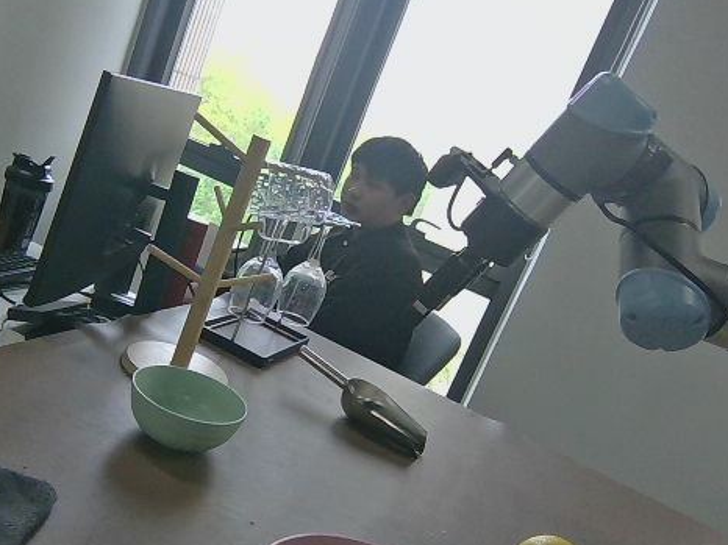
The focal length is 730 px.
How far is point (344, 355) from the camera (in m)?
1.37
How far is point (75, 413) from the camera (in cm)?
79.1
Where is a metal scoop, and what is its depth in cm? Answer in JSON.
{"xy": [381, 419], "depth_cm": 104.0}
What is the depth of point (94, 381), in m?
0.88
